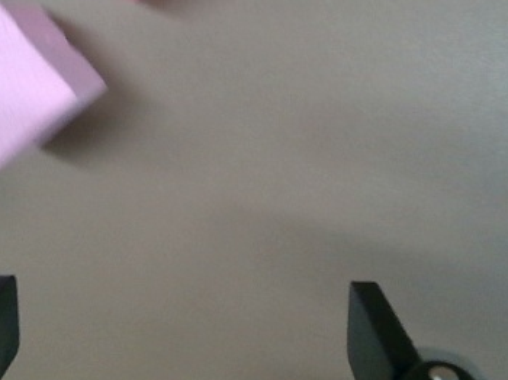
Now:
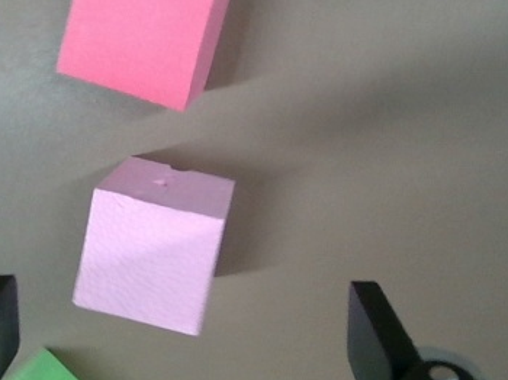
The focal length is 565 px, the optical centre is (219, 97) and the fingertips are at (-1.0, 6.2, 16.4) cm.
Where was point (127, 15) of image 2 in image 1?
out of view
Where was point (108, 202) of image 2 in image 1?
out of view
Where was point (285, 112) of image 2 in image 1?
[183, 59]
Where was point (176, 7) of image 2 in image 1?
out of view
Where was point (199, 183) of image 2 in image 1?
[77, 62]
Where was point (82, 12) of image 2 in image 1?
out of view
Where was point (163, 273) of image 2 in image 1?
[0, 103]
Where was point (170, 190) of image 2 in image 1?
[52, 50]
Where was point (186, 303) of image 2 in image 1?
[1, 140]
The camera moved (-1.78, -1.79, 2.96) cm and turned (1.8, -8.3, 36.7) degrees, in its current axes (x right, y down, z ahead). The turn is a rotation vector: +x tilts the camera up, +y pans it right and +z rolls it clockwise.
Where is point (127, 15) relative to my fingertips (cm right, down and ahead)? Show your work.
Match in image 1: out of view, so can't triangulate
Depth ≈ 24.1 cm
Right of the camera = (x - centre x) × depth / focal length = (127 - 219) × 24.1 / 565 = -3.9 cm
Down from the camera = (y - centre y) × depth / focal length = (15 - 97) × 24.1 / 565 = -3.5 cm
Offset = (right, down, depth) - fingertips = (-3.9, -3.5, 24.1) - (-1.0, 6.2, 16.4) = (-2.9, -9.7, 7.7) cm
If I closed now, would that point be between the fingertips? no
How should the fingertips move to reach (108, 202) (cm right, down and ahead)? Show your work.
Match in image 1: out of view, so can't triangulate
Depth ≈ 25.4 cm
Right of the camera = (x - centre x) × depth / focal length = (108 - 219) × 25.4 / 565 = -5.0 cm
Down from the camera = (y - centre y) × depth / focal length = (202 - 97) × 25.4 / 565 = 4.7 cm
Offset = (right, down, depth) - fingertips = (-5.0, 4.7, 25.4) - (-1.0, 6.2, 16.4) = (-4.0, -1.5, 9.0) cm
If I closed now, would that point be between the fingertips? no
